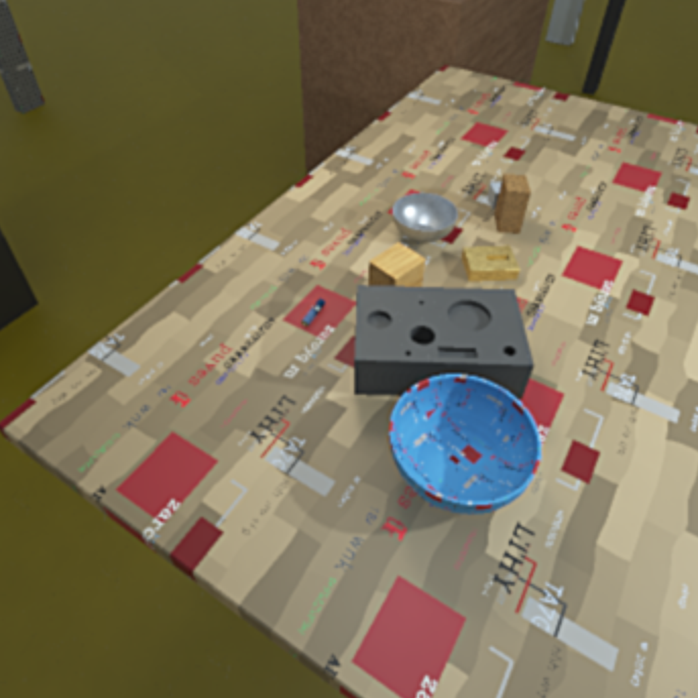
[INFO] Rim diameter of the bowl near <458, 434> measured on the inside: 13.2 cm
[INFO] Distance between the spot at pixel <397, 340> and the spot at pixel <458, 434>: 11.4 cm
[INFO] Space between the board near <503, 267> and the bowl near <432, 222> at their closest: 2.9 cm
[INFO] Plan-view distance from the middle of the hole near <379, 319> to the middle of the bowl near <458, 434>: 16.0 cm
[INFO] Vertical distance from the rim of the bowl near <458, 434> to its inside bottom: 5.1 cm
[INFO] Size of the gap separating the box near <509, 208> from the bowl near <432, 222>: 6.4 cm
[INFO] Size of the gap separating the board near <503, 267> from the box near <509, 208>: 5.2 cm
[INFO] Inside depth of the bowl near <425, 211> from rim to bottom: 3.8 cm
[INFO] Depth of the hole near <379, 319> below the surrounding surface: 0.8 cm
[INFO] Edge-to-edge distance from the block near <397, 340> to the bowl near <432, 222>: 13.1 cm
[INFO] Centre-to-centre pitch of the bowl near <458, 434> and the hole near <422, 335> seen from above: 12.3 cm
